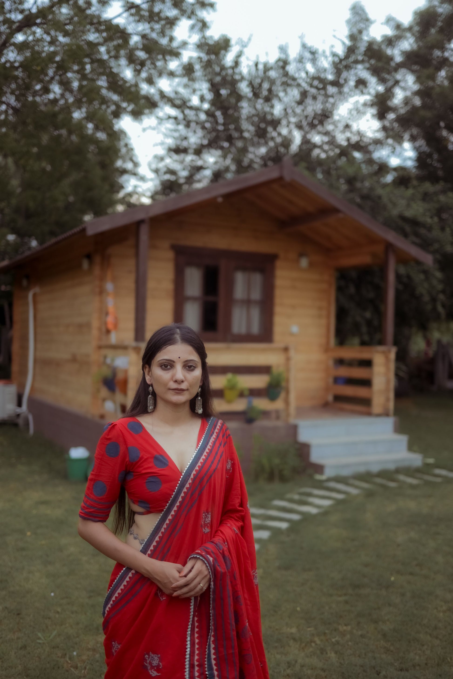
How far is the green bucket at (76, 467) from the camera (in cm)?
699.6
